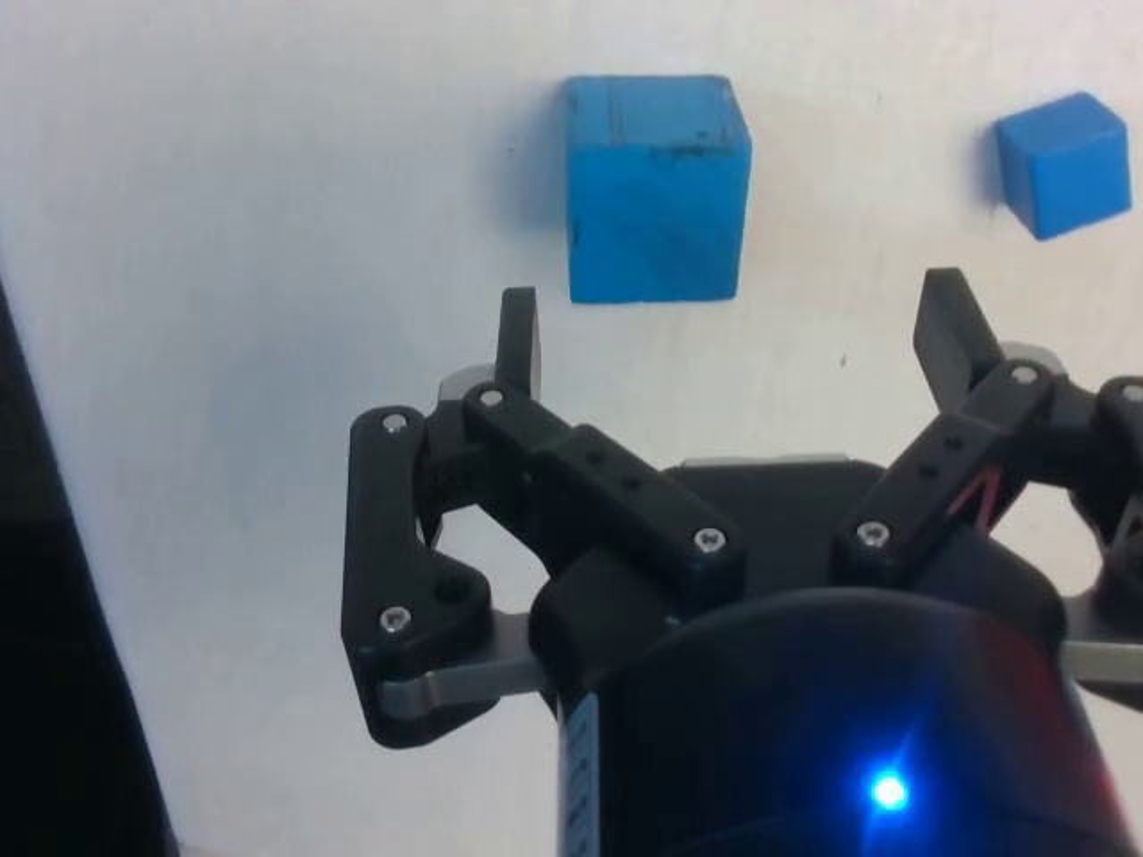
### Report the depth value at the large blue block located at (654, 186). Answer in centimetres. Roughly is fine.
It's about 30 centimetres away.

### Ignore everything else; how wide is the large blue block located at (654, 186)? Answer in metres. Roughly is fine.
My estimate is 0.05 metres.

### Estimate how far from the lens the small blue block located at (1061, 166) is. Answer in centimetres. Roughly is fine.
33 centimetres from the camera.

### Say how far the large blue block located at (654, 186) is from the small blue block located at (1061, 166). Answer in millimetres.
Around 126 millimetres, point to point.

